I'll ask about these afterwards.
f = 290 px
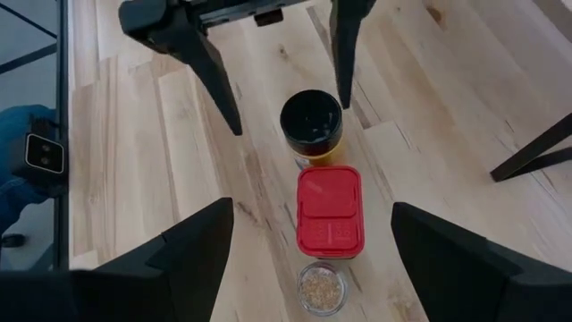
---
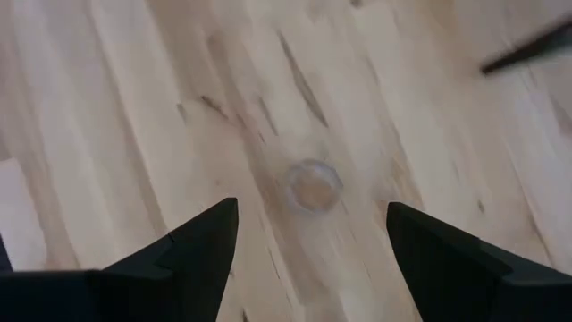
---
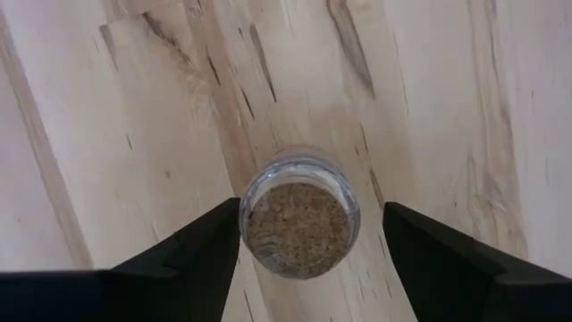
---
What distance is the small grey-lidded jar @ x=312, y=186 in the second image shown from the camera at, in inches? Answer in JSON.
{"value_in": 10.2}
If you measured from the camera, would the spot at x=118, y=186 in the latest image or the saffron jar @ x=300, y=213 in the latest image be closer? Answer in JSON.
{"value": "saffron jar @ x=300, y=213 in the latest image"}
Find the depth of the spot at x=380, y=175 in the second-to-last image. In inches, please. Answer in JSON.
{"value_in": 10.2}
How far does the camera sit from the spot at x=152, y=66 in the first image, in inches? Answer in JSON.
{"value_in": 16.1}
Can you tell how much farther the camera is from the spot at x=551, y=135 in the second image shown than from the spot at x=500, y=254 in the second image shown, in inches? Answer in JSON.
{"value_in": 7.7}
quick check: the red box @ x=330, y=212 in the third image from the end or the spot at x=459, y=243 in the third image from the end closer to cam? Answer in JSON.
{"value": "spot at x=459, y=243 in the third image from the end"}
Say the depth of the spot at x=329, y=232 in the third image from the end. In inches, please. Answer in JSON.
{"value_in": 8.1}
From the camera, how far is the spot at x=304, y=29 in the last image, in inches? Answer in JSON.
{"value_in": 5.2}
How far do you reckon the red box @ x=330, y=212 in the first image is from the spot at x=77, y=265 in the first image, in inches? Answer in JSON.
{"value_in": 12.0}
